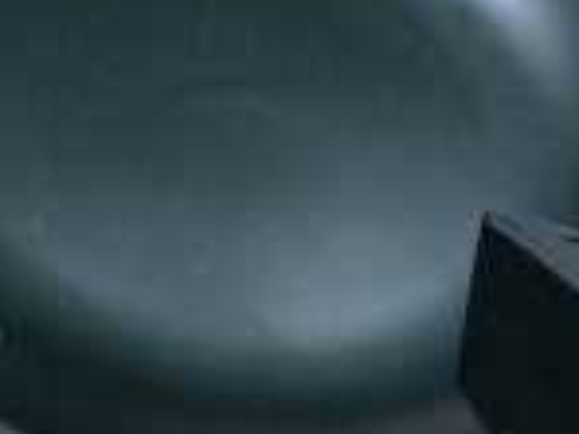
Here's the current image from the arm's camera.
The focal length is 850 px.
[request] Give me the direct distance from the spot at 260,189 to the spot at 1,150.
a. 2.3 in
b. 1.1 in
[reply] a
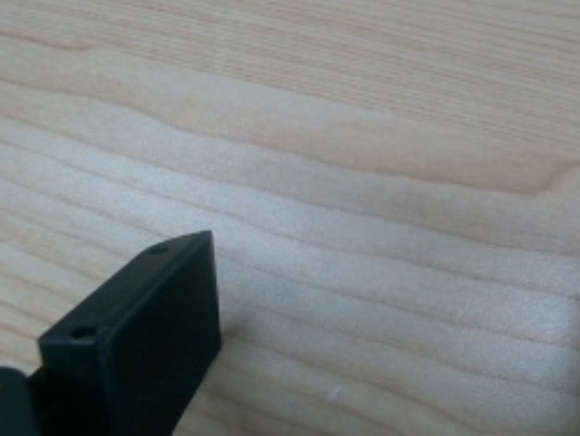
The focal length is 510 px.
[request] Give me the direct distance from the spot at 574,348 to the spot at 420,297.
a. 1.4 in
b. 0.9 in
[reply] a
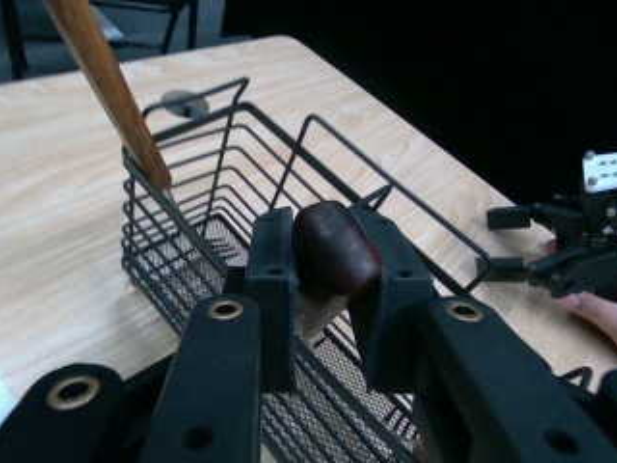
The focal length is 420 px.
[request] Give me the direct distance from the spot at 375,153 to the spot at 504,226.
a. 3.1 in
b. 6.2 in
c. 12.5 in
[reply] b
